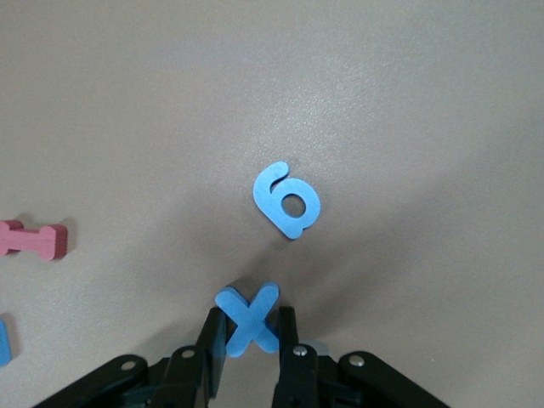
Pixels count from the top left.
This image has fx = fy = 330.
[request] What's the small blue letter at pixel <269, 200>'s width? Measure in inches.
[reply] Just about 0.9 inches.
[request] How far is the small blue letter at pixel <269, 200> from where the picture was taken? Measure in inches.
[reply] The depth is 5.8 inches.
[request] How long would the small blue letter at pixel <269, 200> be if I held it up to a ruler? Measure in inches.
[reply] Roughly 1.3 inches at its longest.
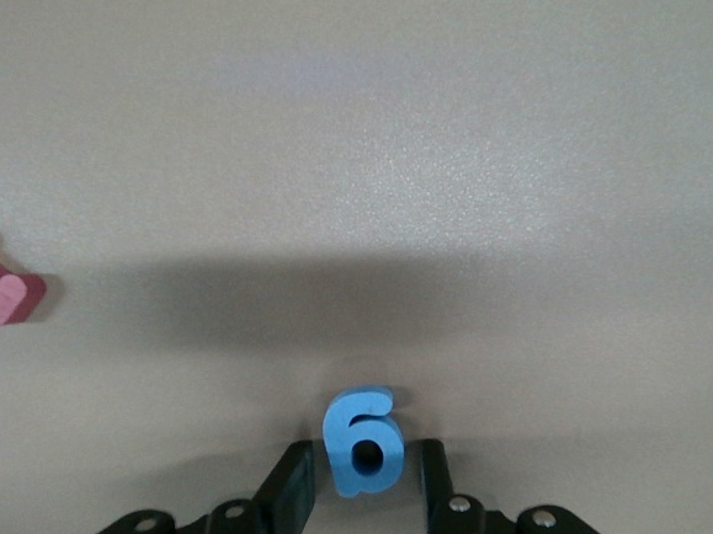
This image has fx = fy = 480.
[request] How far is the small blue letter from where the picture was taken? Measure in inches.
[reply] The depth is 6.1 inches.
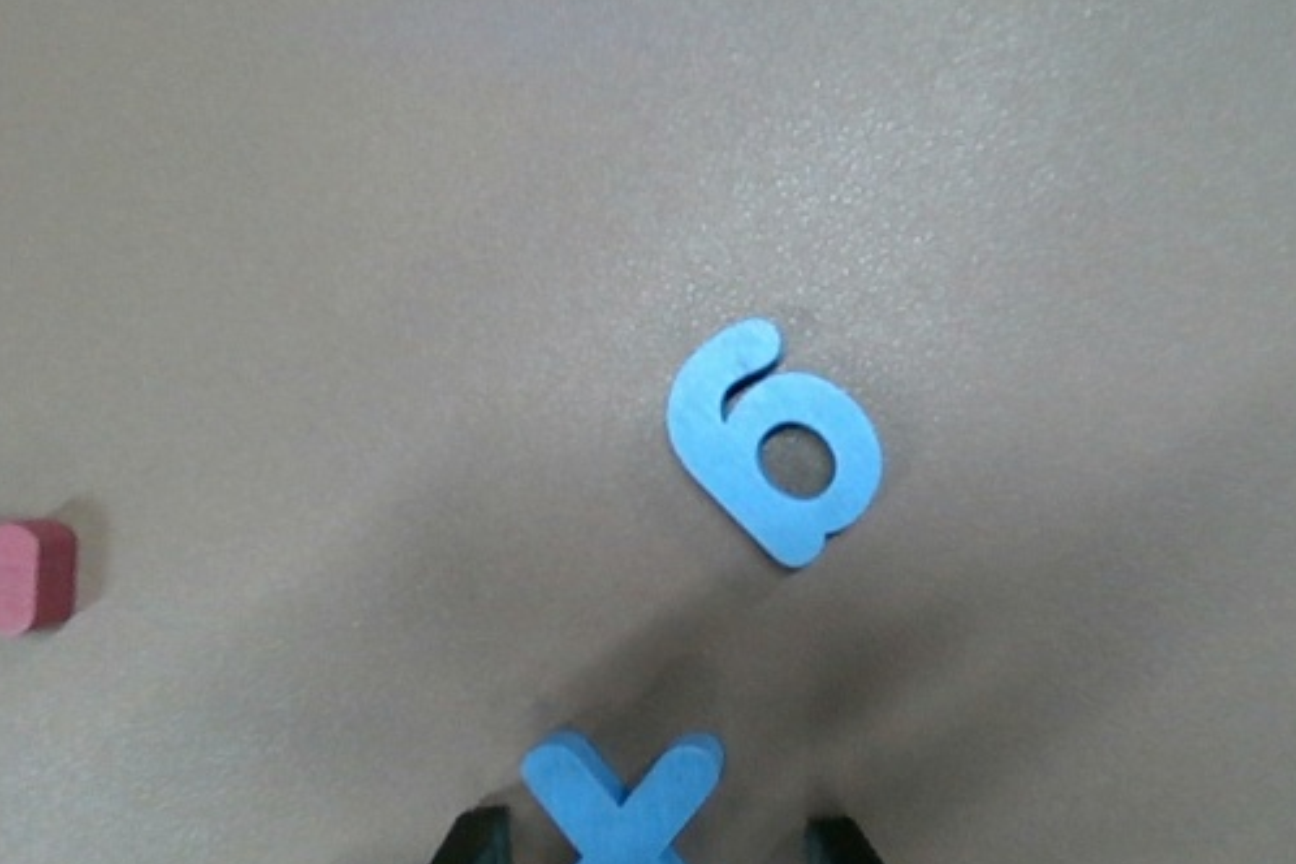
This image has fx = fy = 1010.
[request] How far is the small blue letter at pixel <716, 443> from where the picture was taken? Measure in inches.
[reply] The depth is 5.6 inches.
